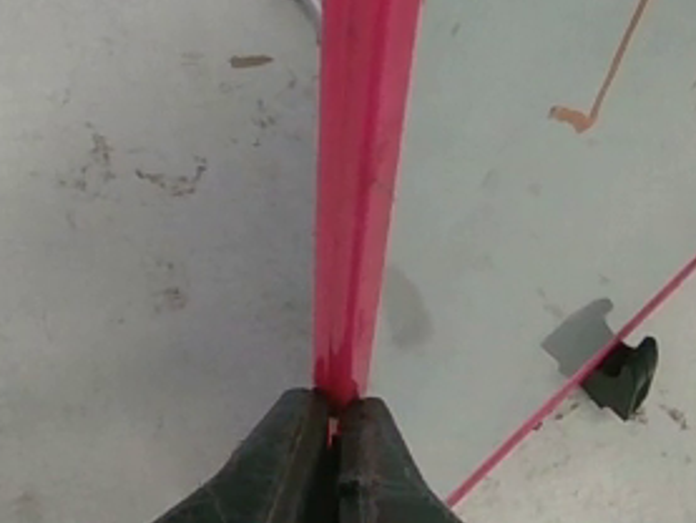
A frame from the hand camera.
Is it the case that the surface at [212, 436] lies farther from the camera than the surface at [353, 509]?
Yes.
Is it the case that the surface at [677, 333] lies farther from the camera than the surface at [96, 159]?
Yes.
Is it the case that the surface at [330, 260] lies farther from the camera than the surface at [71, 79]?
No.
